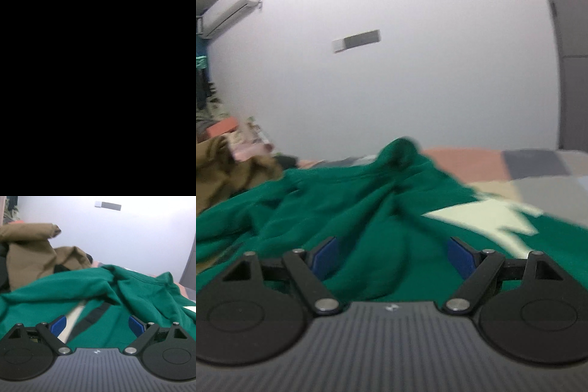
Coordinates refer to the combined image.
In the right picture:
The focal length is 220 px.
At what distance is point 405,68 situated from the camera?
135.5cm

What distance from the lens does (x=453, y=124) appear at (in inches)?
59.07

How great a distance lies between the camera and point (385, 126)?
1599mm

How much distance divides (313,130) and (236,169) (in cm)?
119.7

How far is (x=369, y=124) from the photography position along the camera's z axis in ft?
5.288

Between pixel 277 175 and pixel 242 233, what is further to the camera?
pixel 277 175

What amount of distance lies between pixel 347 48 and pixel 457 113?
0.908 m

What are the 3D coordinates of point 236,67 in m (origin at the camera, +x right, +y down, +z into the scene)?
(-1.462, -1.171, 1.473)

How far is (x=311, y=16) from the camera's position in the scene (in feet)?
3.965

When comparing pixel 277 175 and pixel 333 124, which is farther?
pixel 333 124

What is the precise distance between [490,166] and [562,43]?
1378 millimetres

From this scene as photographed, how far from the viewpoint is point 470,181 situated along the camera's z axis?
1.433 feet

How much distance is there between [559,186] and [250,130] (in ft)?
7.180

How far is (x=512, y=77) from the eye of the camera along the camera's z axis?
1.228 meters

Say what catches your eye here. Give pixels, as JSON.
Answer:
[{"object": "pale white graphic", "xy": [495, 217]}]

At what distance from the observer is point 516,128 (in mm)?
1407

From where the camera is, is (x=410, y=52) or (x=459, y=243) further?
(x=410, y=52)

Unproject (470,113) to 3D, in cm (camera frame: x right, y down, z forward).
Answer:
(54.9, -56.9, 143.5)
